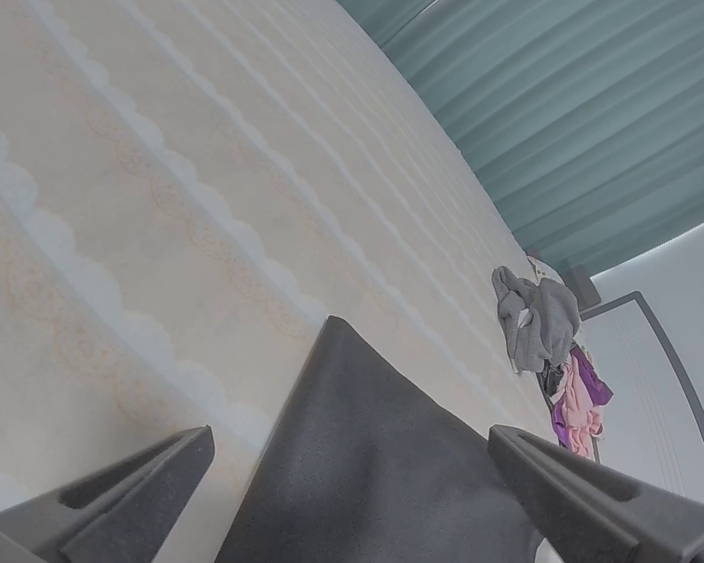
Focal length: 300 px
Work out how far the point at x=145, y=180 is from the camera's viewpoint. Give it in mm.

approx. 127 millimeters

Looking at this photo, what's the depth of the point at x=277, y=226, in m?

approx. 0.182 meters

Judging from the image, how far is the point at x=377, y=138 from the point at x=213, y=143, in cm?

approx. 27.9 centimeters

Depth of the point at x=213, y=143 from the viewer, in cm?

approx. 17.0 centimeters

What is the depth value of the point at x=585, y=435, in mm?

approx. 514 millimeters

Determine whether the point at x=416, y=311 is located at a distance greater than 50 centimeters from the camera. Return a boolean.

false

